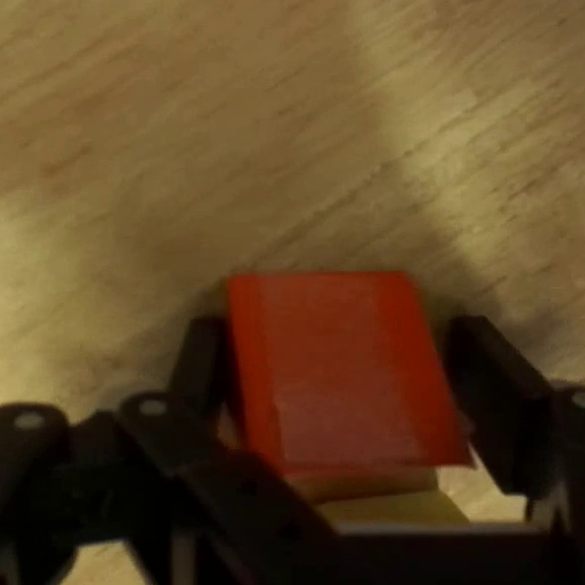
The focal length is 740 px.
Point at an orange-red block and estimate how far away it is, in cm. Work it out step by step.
Pixel: (347, 418)
Edge pixels: (240, 391), (442, 371)
Span in the image = sqrt((442 - 240)^2 + (391 - 371)^2) = 203 px
Real span ≈ 3.9 cm
Distance from the camera = focal length * real span / span in the image = 740 * 3.9 / 203 = 14.2 cm
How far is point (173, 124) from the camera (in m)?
0.145
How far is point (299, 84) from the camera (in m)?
0.144
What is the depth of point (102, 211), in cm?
15.0
